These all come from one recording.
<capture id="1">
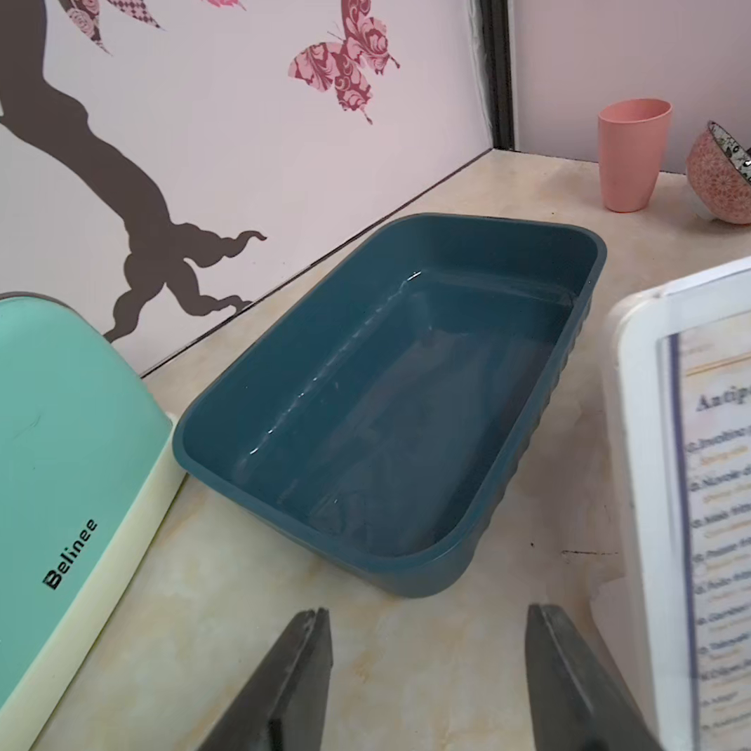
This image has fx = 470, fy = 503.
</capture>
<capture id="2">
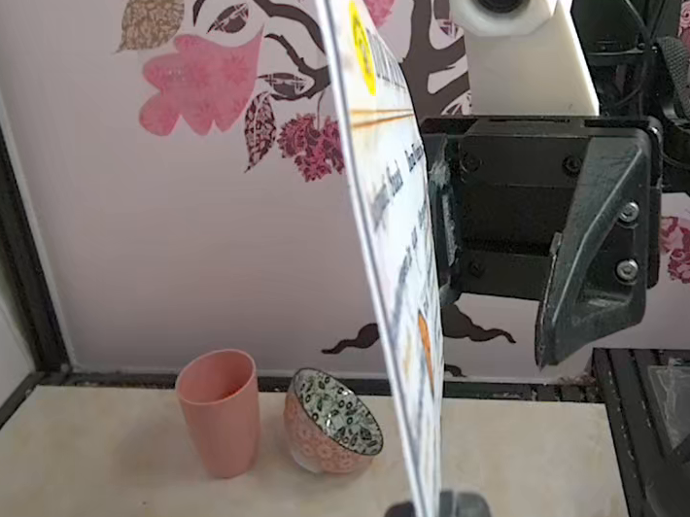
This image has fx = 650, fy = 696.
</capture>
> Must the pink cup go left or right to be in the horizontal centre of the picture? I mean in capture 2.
right
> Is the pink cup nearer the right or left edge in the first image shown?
right
